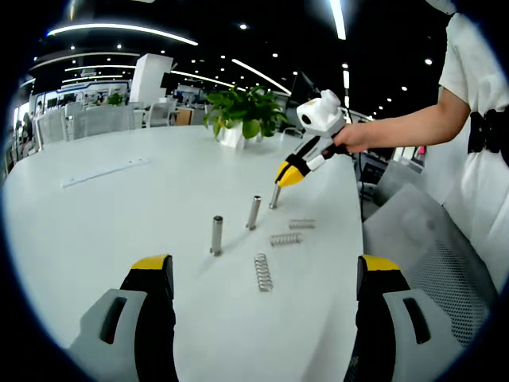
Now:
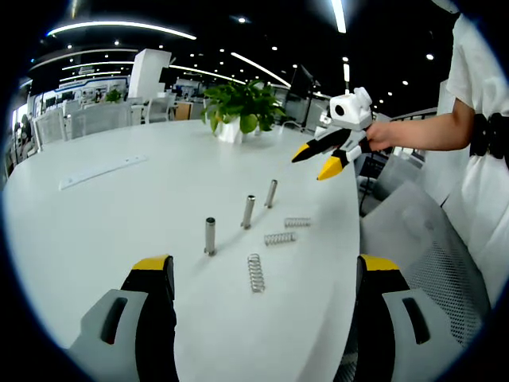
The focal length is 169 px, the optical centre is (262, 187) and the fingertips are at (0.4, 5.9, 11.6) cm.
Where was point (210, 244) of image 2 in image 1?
[216, 244]
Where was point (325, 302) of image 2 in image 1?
[331, 301]
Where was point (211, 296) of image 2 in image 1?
[218, 295]
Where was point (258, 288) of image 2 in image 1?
[266, 288]
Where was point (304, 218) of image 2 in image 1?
[308, 220]
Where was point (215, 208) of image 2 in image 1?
[219, 209]
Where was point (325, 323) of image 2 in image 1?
[328, 324]
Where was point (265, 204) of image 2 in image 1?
[270, 206]
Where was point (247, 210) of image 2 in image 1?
[253, 211]
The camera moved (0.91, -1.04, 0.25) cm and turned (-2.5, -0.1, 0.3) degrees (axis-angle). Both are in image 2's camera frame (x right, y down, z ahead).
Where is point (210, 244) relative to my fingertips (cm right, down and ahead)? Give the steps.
In image 1: (216, 244)
Lens distortion: small
With the camera's turn undone = (216, 244) rotated by (2.5, 0.1, -0.3) degrees = (217, 236)
Disparity in y = 236 − 244 = -8 px, too small to triangulate
Depth ≈ 19.6 cm
Right of the camera ≈ -6.5 cm
Down from the camera ≈ 7.1 cm
Offset = (right, down, depth) − fingertips = (-6.5, 7.1, 19.6) − (0.4, 5.9, 11.6) = (-6.9, 1.2, 8.0) cm
Between the fingers? no
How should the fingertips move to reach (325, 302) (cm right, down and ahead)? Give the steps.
In image 1: (331, 301)
Lens distortion: too large to triangulate
Depth ≈ 16.9 cm
Right of the camera ≈ 8.2 cm
Down from the camera ≈ 14.6 cm
Offset = (right, down, depth) − fingertips = (8.2, 14.6, 16.9) − (0.4, 5.9, 11.6) = (7.8, 8.7, 5.3) cm
Between the fingers? no
